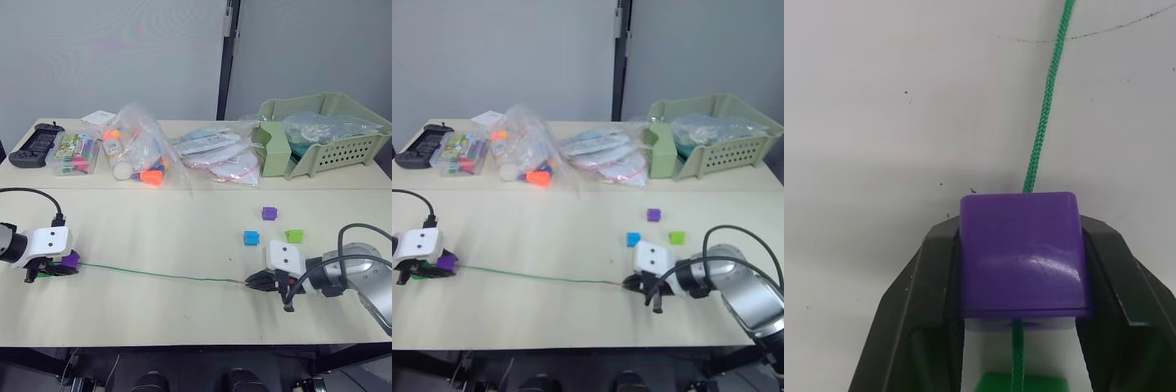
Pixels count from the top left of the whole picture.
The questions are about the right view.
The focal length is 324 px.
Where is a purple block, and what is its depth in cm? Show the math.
Location: (1022, 251)
Edge pixels: (1021, 194), (1026, 318)
Size in pixels = sqrt((1026 - 1021)**2 + (318 - 194)**2) = 124 px
Real size ~ 2.8 cm
Depth = focal length * real size / size in pixels = 324 * 2.8 / 124 = 7.3 cm
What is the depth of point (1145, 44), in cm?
10.9
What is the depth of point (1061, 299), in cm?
6.9
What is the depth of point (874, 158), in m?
0.12
